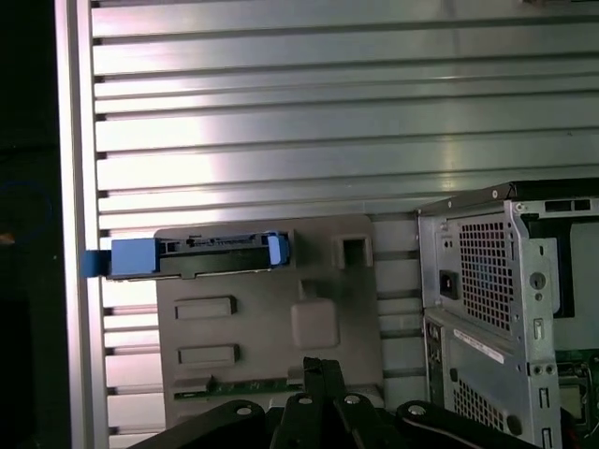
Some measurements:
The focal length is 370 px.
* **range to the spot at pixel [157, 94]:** 37.8 cm
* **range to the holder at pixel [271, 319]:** 36.5 cm
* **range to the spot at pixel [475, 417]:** 26.7 cm
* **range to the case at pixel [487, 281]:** 26.9 cm
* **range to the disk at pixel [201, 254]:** 22.1 cm
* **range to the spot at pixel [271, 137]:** 37.8 cm
